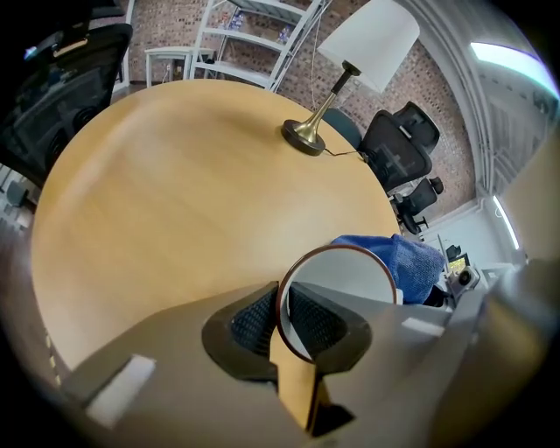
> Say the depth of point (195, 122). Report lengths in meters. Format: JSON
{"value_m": 0.197}
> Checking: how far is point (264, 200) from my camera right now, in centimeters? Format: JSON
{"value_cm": 18.9}
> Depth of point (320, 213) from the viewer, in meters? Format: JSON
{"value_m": 0.233}
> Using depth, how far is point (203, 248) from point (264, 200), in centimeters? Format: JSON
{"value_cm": 10.4}
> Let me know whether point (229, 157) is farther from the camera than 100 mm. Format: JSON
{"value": true}
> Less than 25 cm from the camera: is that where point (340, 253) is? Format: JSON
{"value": true}
